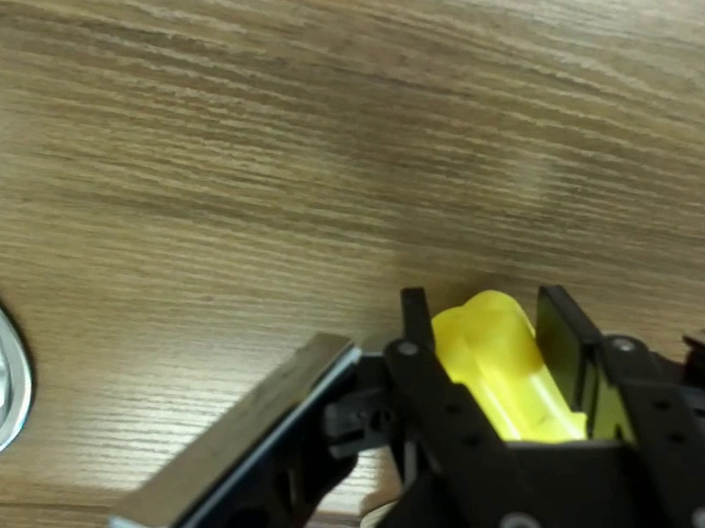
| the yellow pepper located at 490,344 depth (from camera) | 0.16 m |
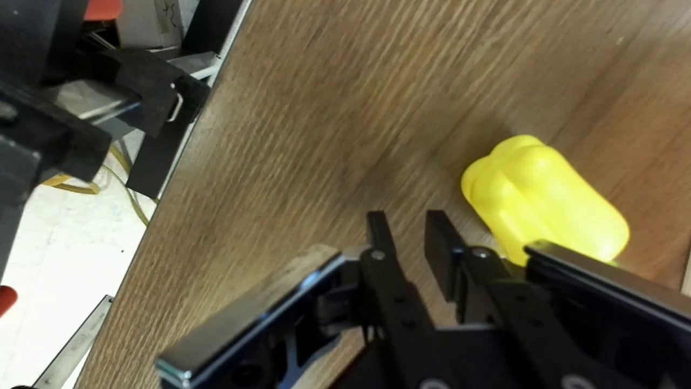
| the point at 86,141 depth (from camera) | 0.11 m |
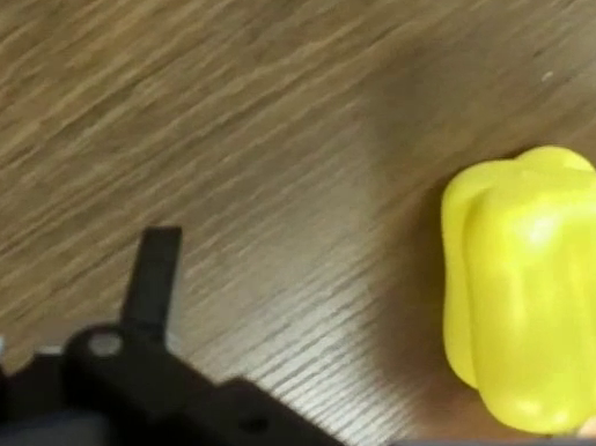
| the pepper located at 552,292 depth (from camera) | 0.21 m |
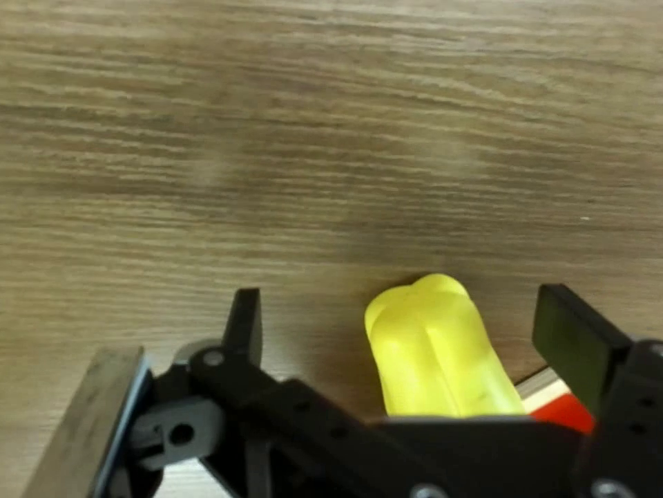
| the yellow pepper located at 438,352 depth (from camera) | 0.17 m |
